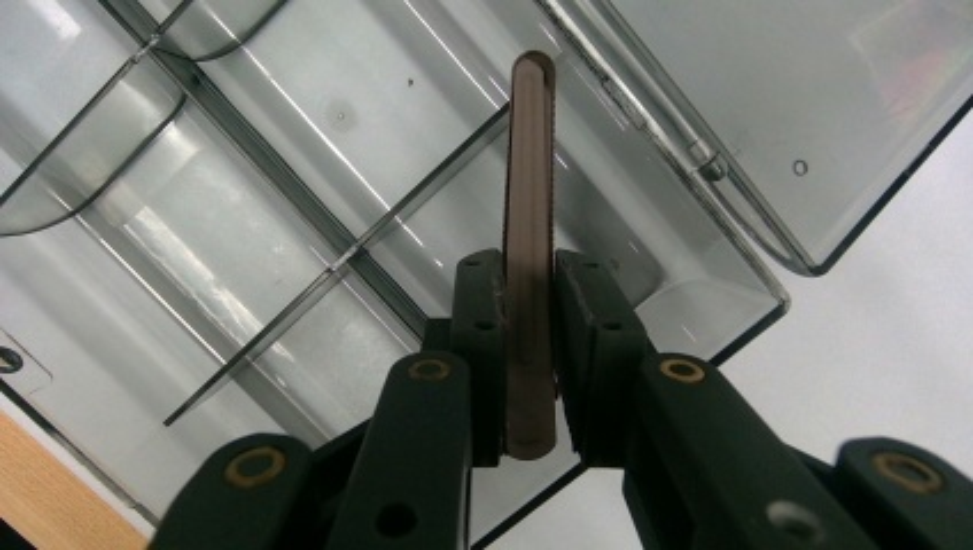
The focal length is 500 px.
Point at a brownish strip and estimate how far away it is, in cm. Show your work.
Location: (528, 230)
Endpoints: (530, 53), (530, 459)
Span in pixels = 459 - 53 = 406 px
Physical span ≈ 7.0 cm
Depth = focal length × physical span / span in pixels = 500 × 7.0 / 406 = 8.6 cm
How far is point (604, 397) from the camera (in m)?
0.075
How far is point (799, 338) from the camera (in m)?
0.137
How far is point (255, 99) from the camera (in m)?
0.126
